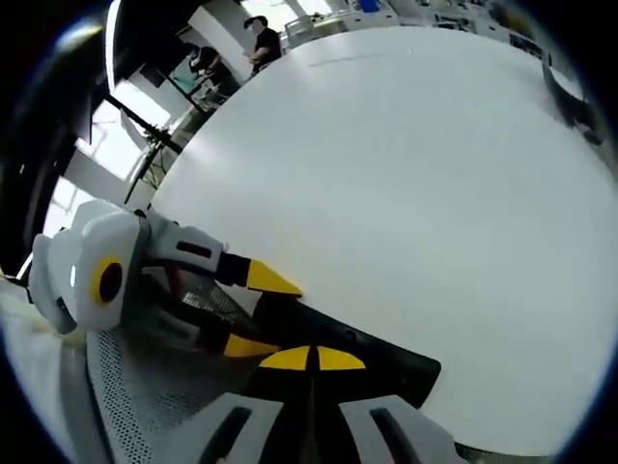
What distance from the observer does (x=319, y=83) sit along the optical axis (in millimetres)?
331

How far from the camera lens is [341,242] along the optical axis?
0.175 meters

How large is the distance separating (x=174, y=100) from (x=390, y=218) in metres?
4.227

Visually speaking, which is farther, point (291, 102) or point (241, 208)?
point (291, 102)

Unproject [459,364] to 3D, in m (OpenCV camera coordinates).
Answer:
(0.103, 0.080, 0.097)

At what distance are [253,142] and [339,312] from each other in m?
0.328

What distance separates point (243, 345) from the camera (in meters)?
0.127

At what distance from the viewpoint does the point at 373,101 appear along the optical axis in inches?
9.13

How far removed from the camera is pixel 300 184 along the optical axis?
8.87 inches

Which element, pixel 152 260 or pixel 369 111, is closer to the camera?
pixel 152 260

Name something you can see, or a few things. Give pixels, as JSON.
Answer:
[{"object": "dark-clothed person", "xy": [264, 42]}]

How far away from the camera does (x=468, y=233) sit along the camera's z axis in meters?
0.126

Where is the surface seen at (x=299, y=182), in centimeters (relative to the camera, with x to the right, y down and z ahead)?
(-1.3, -7.8, 22.7)

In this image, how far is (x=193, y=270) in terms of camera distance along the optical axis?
12.0 centimetres

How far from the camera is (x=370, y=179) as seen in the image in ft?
0.608

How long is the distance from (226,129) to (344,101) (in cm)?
36.1

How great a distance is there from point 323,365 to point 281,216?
168 mm

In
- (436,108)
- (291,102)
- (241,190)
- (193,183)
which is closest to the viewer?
(436,108)
